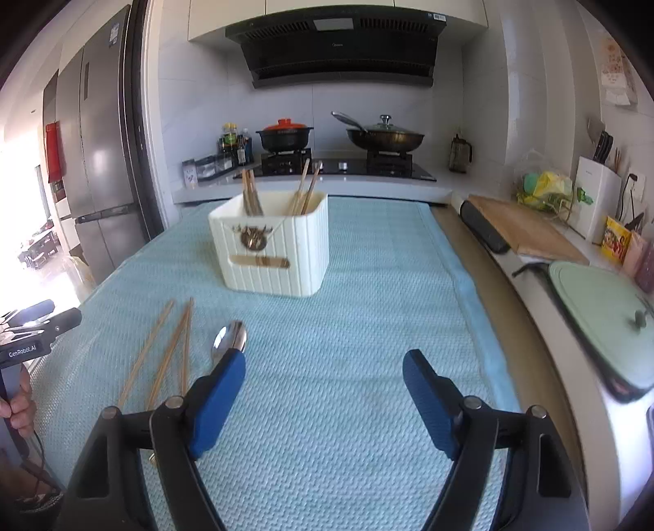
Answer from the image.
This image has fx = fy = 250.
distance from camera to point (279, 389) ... 24.3 cm
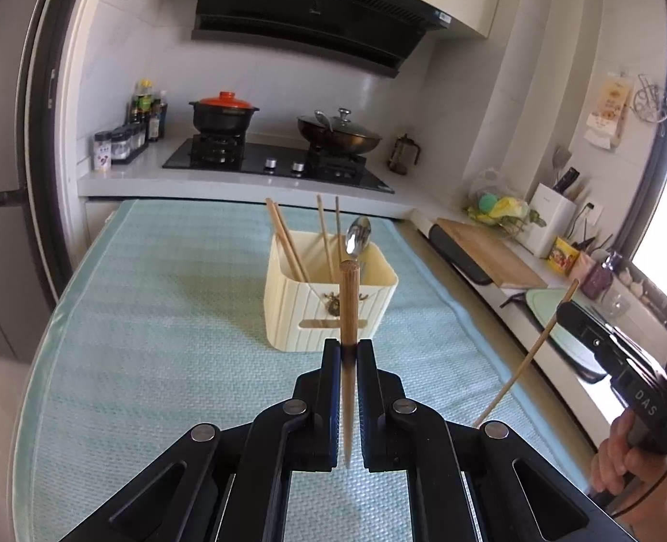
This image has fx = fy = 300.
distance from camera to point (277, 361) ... 38.6 cm
